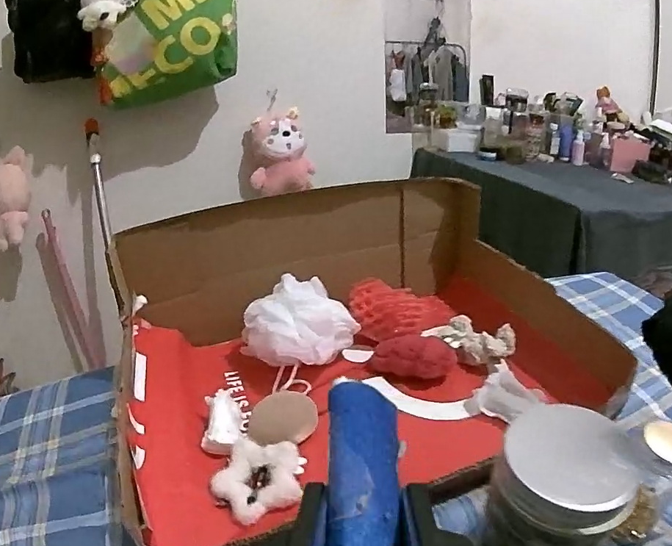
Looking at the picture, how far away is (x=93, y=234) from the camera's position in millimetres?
1122

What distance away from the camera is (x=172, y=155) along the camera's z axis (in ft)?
3.729

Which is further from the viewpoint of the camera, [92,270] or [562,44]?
[562,44]

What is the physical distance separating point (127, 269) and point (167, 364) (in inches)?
3.85

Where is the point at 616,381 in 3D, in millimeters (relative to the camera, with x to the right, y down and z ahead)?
(218, 73, 294)

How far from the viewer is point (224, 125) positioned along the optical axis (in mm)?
1158

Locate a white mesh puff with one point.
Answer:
(299, 320)

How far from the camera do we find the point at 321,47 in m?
1.160

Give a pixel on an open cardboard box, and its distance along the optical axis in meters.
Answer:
[547,292], 0.369 meters

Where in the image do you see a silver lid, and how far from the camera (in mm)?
(573, 450), 138 mm

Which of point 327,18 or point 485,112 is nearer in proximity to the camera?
point 327,18

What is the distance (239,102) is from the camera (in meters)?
1.149

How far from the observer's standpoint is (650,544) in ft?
0.633

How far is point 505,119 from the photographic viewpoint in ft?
3.978

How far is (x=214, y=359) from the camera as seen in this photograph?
1.377ft

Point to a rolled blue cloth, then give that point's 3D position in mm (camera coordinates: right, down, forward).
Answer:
[363, 461], at (7, 47, 107)

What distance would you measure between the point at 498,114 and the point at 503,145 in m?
0.103

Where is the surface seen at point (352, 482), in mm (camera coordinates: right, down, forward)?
(4, 51, 101)

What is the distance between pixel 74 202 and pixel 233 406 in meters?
1.025

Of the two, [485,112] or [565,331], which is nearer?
[565,331]

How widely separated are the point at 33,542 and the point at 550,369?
0.443 metres
